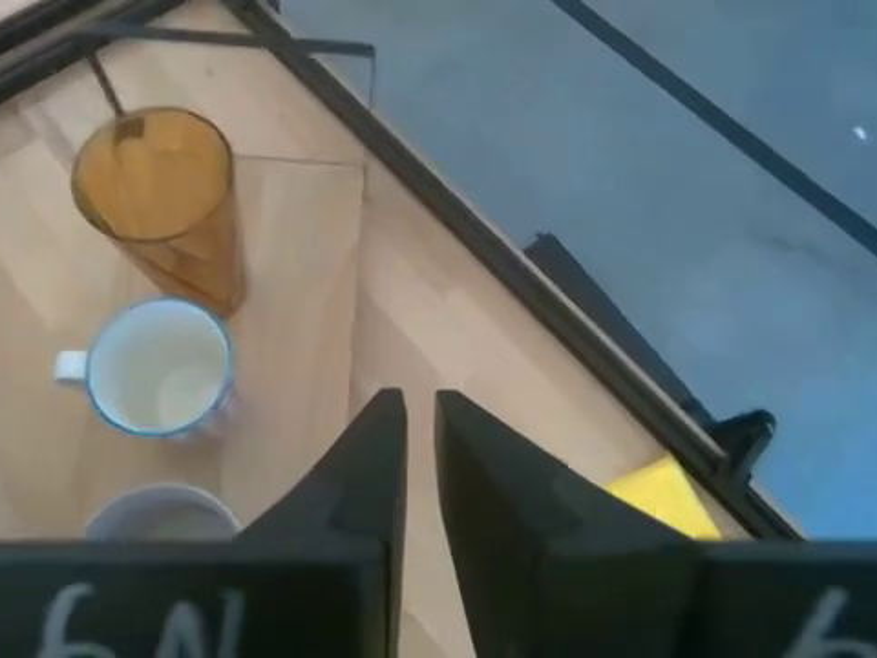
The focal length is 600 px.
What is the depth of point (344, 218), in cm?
51.3
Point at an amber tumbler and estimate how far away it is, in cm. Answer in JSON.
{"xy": [154, 161], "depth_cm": 36.3}
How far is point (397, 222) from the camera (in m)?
0.56
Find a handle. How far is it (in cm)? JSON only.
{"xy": [73, 359], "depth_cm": 35.1}
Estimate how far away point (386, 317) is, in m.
0.53
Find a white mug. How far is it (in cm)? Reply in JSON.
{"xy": [154, 371], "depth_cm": 35.4}
